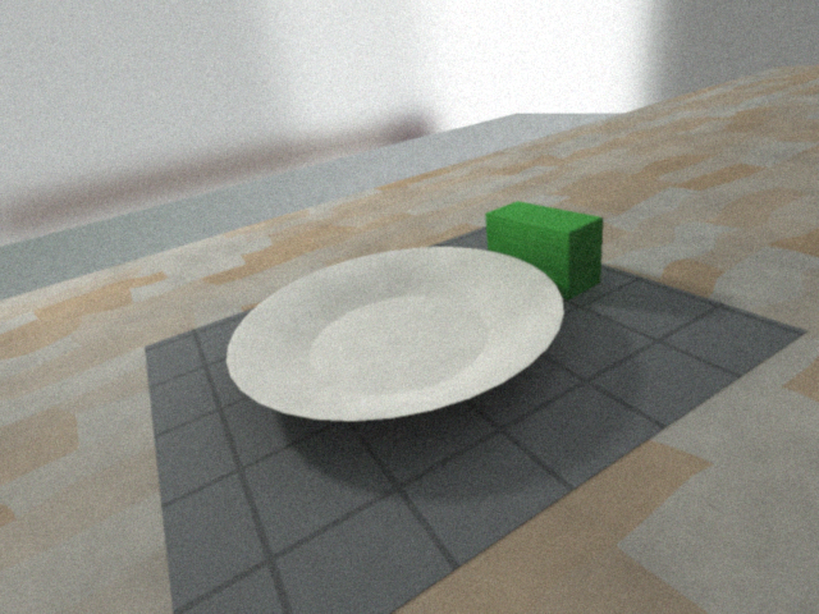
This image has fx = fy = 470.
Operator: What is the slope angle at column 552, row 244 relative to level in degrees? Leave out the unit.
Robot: 90
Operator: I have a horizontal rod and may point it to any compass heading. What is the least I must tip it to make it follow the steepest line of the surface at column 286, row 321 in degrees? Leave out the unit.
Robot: 30
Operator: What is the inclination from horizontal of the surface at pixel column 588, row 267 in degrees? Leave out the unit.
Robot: 90
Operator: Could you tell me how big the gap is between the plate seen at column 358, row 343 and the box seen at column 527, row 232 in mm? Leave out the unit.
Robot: 9
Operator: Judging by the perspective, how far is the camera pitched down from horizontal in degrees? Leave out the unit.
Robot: 27
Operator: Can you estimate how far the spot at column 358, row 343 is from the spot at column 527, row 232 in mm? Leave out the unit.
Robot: 133
